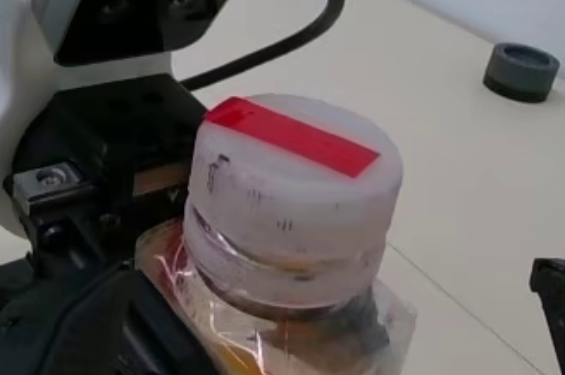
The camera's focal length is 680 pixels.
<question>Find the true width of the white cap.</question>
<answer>around 3.9 cm</answer>
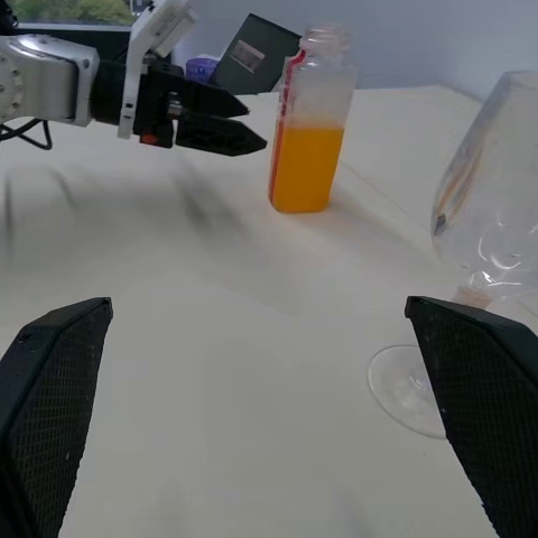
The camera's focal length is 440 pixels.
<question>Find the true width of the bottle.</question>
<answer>around 5.8 cm</answer>
